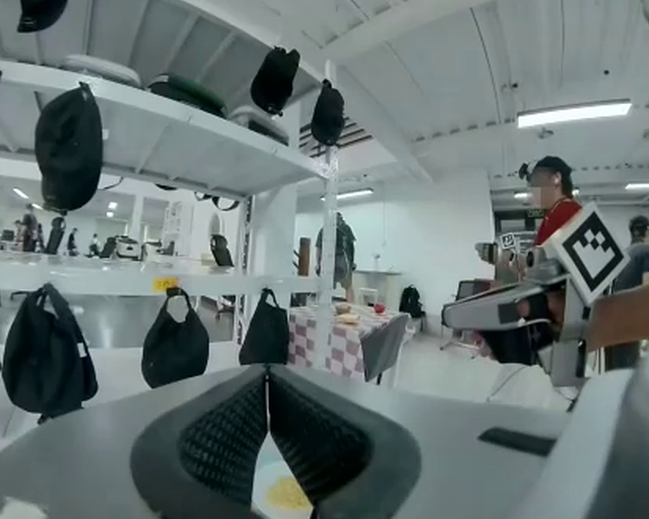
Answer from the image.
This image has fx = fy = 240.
Tell me how far into the scene the spot at (117, 235) sits, measured from the camera. Answer in m. Leave out the unit.

3.87

Depth of the spot at (388, 57) from the viewer? Answer in m. Leave out the unit.

1.83

Let me know the depth of the spot at (296, 197). Answer in m. Leave out the unit.

1.36

Does the spot at (437, 342) or the spot at (305, 321) sit farther from the camera?

spot at (437, 342)

distance camera the spot at (420, 99)
Answer in m. Leave out the unit.

2.44

Let me check the distance from the spot at (420, 99) to the spot at (437, 342). Answer in m. Leave out the unit.

3.43

I'd like the distance from the camera to the spot at (467, 371). Answer in m. Leave out the unit.

2.61

